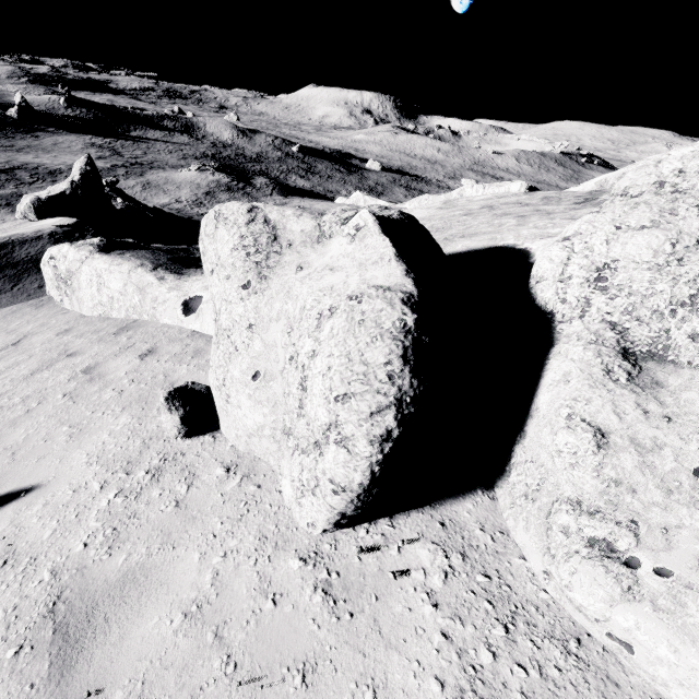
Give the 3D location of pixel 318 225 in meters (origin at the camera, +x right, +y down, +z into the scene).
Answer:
(-0.28, -1.11, 3.14)

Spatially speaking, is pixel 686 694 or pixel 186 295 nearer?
pixel 686 694

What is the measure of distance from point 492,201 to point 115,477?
25.1 ft

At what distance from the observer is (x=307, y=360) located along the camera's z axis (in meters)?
2.51

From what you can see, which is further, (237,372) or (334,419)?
(237,372)

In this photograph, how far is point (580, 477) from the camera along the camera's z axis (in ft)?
6.75

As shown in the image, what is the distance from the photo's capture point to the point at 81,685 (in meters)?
2.04

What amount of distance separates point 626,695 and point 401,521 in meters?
1.37

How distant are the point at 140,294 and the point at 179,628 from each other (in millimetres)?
9151

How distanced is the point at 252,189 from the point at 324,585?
53584 millimetres

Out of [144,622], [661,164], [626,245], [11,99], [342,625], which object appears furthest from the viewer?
[11,99]

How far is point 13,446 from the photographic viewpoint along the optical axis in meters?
4.76

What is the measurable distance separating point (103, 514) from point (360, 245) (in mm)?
3387

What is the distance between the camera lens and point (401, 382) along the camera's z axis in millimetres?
2125

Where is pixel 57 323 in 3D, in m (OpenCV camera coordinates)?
(-8.46, -0.74, 10.12)

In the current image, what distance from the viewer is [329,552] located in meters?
2.50

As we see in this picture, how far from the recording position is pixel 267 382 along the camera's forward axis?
312 cm

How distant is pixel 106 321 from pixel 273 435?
8.91 meters

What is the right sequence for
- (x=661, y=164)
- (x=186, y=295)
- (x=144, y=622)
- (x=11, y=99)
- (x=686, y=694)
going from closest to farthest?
(x=686, y=694)
(x=144, y=622)
(x=661, y=164)
(x=186, y=295)
(x=11, y=99)

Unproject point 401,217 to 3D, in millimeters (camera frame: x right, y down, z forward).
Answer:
(450, -1142, 3033)

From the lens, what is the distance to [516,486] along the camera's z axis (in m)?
2.48

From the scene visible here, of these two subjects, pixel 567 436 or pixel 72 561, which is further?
pixel 72 561

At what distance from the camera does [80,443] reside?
445 cm
